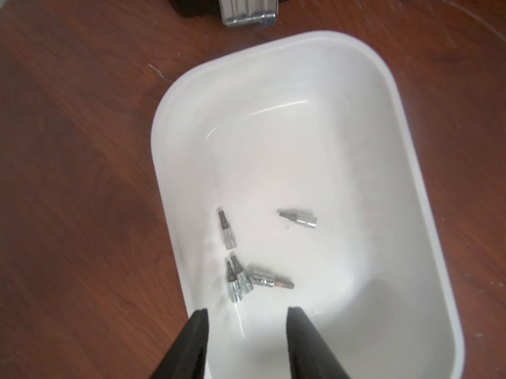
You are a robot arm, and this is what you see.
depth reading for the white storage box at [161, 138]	16 cm
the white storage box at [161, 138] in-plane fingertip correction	left by 7 cm, then up by 5 cm
